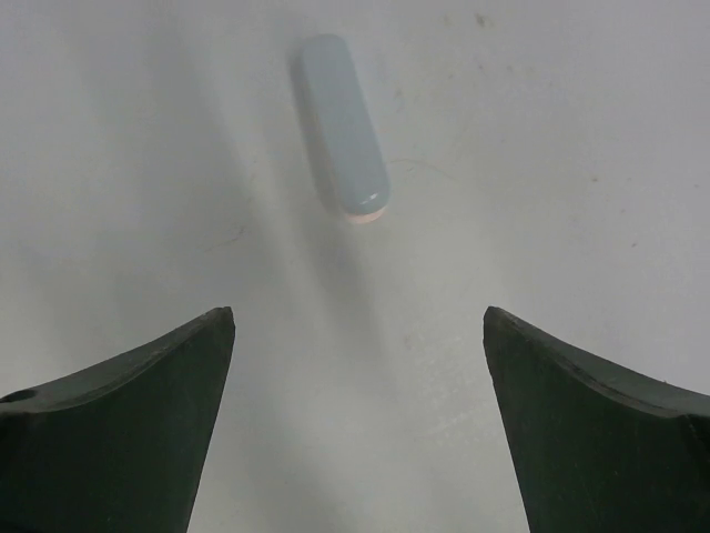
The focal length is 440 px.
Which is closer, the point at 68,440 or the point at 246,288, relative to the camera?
the point at 68,440

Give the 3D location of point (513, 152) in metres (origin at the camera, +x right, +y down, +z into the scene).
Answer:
(0.104, -0.071, 0.285)

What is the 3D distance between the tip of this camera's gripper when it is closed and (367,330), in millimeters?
131

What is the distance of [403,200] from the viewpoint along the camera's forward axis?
11.10 inches

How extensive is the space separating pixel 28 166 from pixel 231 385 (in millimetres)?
195

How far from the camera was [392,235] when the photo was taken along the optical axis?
28.1 centimetres

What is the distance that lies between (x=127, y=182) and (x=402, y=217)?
18.1 cm

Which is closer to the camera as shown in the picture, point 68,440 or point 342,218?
point 68,440

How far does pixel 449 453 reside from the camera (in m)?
0.275

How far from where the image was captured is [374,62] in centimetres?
28.7

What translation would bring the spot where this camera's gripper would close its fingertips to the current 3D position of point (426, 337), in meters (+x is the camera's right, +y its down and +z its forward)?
(0.047, 0.032, 0.128)

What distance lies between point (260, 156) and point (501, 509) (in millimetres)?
280

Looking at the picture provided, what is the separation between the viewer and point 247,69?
0.285 metres

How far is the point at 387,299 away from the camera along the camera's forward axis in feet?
0.912

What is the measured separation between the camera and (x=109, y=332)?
275 mm

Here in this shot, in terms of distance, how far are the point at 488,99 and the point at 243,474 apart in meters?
0.293

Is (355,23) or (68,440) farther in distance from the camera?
(355,23)

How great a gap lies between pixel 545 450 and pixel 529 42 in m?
0.281

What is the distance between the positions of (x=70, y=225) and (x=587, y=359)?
30.4 cm

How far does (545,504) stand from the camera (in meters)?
0.099

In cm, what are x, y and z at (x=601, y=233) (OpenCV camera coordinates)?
(16.4, -1.8, 28.4)

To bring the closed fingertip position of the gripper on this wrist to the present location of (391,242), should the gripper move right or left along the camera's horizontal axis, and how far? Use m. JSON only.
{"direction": "right", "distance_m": 0.024}

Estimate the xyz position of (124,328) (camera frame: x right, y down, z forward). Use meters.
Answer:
(-0.149, 0.044, 0.275)

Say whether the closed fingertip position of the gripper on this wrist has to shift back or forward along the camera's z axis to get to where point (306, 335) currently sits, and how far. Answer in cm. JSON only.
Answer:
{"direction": "forward", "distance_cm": 12.7}

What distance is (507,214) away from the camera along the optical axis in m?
0.282
